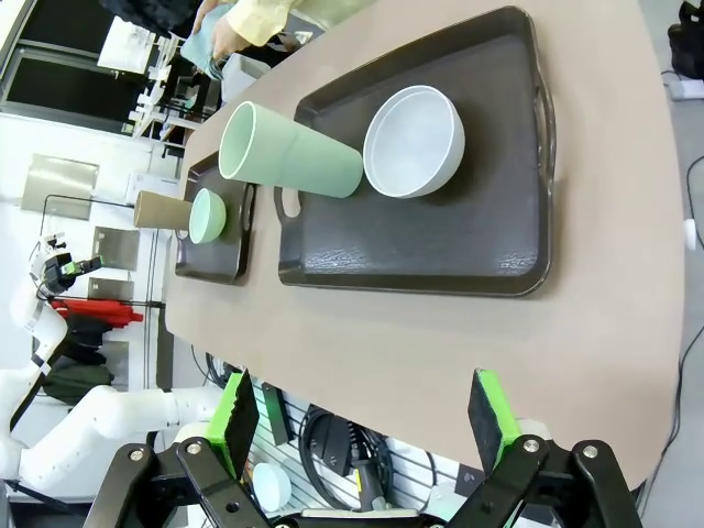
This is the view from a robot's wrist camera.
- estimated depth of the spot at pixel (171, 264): 43 inches
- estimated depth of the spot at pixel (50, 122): 112 inches
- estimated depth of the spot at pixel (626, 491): 3 inches
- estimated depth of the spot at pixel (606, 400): 10 inches
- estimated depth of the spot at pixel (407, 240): 17 inches
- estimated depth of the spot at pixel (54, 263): 31 inches
